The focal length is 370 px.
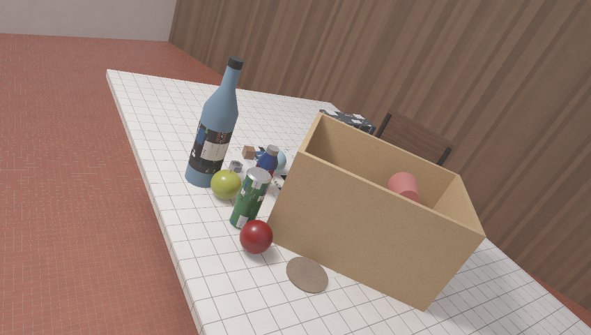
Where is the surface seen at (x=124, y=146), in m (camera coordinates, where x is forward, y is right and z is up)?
(2.341, -1.084, 0.135)

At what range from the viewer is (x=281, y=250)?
0.78 meters

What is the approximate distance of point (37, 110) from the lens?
231.4cm

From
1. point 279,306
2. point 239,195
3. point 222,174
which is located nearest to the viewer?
point 279,306

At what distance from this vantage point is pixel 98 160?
2132mm

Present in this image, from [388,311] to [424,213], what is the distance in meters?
0.22

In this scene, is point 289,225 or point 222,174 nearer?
point 289,225

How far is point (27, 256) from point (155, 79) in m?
0.92

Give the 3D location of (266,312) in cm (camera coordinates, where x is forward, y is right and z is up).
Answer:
(63.3, -5.0, -24.8)

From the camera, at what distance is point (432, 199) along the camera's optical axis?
936 millimetres

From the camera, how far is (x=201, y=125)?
78.8 cm

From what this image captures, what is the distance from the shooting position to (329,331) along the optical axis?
0.65 metres

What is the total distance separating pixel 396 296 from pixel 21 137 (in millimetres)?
2199

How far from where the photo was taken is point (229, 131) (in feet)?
2.62

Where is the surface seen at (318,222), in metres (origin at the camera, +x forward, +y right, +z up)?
(0.739, 0.047, -0.109)

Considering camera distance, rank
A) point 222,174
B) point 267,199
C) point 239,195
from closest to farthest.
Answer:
point 239,195, point 222,174, point 267,199

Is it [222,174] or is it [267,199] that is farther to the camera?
[267,199]

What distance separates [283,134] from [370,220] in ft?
2.04

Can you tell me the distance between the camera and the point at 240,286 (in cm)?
65.8

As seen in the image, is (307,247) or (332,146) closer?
(307,247)

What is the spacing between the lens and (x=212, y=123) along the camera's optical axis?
77.3 centimetres

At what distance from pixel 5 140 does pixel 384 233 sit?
7.110ft

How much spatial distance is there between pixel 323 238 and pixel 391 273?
156mm
